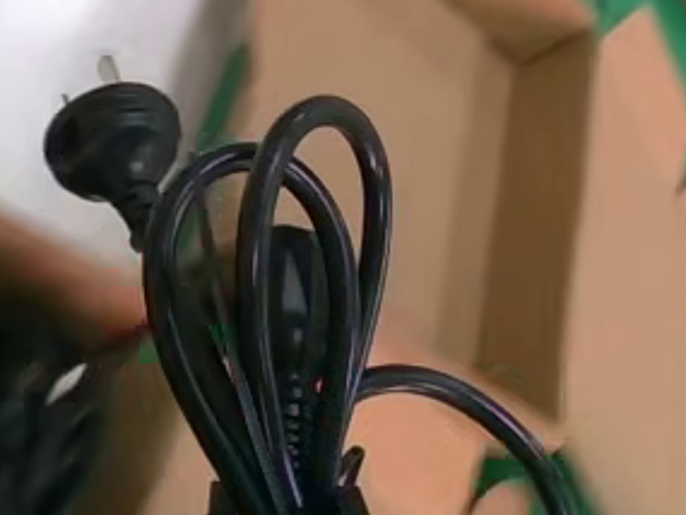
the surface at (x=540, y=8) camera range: 53.2 cm.
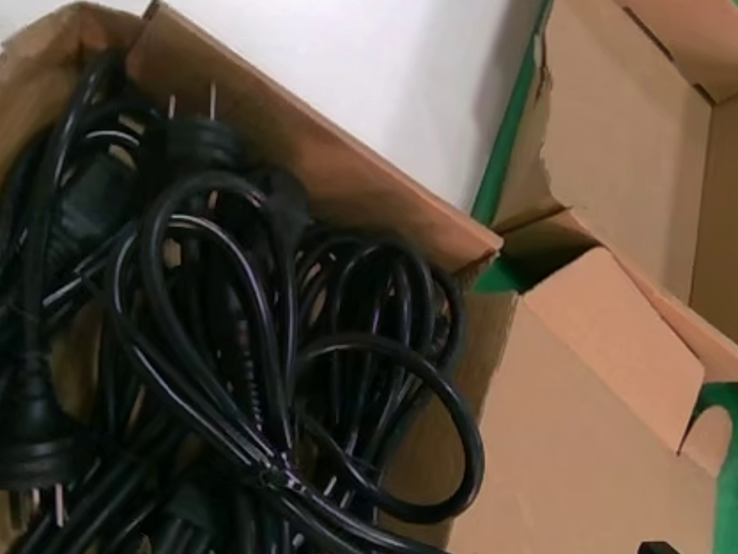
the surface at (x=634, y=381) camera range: 37.5 cm.
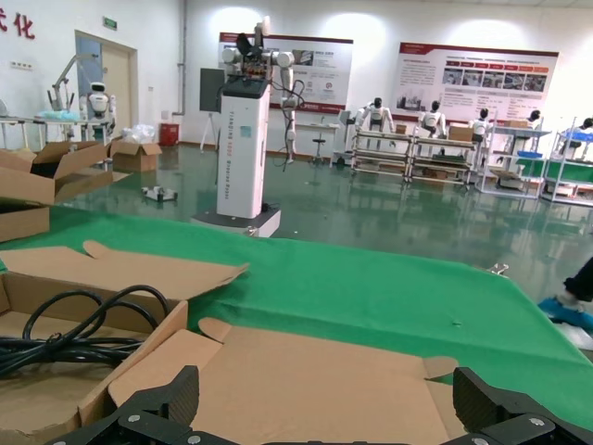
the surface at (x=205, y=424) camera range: 28.3 cm.
